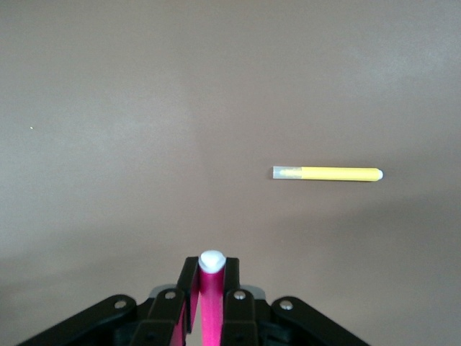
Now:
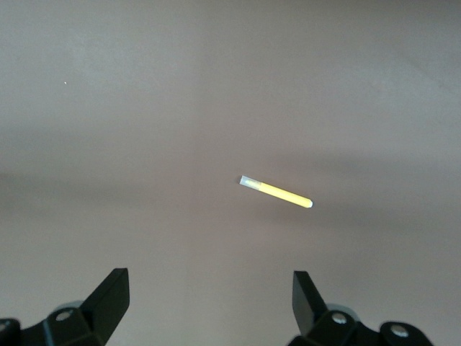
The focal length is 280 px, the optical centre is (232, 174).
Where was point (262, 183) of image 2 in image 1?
[303, 167]
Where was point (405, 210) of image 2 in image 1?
out of view
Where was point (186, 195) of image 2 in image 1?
[210, 217]
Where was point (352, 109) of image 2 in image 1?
[388, 29]
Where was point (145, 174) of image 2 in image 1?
[151, 207]
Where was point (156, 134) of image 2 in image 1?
[150, 151]
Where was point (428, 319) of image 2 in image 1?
out of view
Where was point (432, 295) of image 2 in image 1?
out of view
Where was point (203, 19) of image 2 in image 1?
out of view
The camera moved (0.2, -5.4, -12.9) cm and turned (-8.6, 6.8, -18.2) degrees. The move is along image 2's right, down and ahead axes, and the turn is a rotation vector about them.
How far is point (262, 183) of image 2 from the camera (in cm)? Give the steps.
Match in image 1: (303, 167)
Lens distortion: small
Without the rotation = (303, 167) rotated by (8.6, -6.8, 18.2) degrees = (275, 143)
Disparity in y = 143 − 183 = -40 px
Pixels from centre = 143 − 174 = -31 px
Depth = (focal length × move down − pixels from centre × move ahead) ÷ disparity = (280 × (-5.4) − (-31) × (-12.9)) ÷ (-40) = (-1512 − 399.9) ÷ (-40) = -1911.9 ÷ (-40) = 47.8 cm
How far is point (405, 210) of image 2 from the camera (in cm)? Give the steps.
Match in image 1: out of view, so can't triangulate
Estimated depth ≈ 49.3 cm
